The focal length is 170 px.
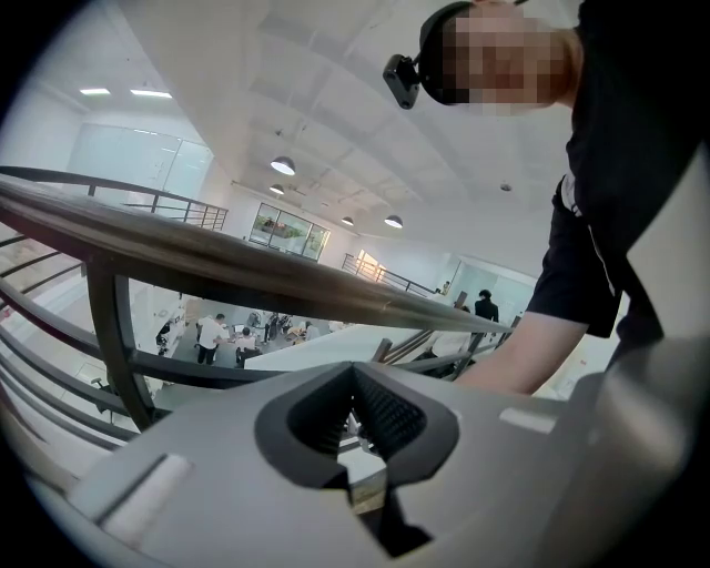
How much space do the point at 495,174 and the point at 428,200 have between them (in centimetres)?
221.3

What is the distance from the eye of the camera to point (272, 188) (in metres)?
4.54

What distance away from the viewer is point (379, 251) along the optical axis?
248.73 inches

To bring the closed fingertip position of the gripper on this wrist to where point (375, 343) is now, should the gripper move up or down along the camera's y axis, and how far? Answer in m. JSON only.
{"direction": "down", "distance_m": 0.873}

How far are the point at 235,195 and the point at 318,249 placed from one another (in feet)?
13.67

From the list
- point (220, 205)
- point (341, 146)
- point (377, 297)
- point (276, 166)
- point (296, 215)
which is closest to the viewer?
point (377, 297)

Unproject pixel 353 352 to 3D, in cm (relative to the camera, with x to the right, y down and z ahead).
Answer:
(-2.3, 100.6, 242.6)

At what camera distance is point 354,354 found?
2.45 metres

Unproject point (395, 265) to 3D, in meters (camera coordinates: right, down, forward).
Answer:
(1.396, -0.688, 5.640)

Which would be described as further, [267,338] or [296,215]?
[296,215]

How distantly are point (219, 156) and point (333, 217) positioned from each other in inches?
189.39

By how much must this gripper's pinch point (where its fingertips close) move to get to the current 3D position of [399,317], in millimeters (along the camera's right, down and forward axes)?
(82, 11, 215)

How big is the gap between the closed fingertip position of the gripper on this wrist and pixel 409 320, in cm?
26.2

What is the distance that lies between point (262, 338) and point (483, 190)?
7064 mm

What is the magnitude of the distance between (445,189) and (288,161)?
3.69 meters

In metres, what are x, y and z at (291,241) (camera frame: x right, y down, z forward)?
(-2.793, -1.954, 6.971)

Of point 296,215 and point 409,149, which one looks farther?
point 296,215

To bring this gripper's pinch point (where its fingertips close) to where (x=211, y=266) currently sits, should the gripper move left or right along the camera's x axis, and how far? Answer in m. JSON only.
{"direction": "left", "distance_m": 0.160}

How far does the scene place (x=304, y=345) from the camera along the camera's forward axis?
2.03m

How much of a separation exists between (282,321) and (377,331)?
3834 millimetres

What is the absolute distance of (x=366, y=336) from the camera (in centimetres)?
246.0

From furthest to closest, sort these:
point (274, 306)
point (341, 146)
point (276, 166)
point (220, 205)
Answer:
point (220, 205) → point (341, 146) → point (276, 166) → point (274, 306)

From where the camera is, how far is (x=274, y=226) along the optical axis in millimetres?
6476

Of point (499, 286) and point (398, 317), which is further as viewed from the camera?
point (499, 286)

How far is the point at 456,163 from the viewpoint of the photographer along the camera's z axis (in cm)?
258.3

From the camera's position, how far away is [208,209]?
354.7 cm

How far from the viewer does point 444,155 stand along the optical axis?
96.48 inches
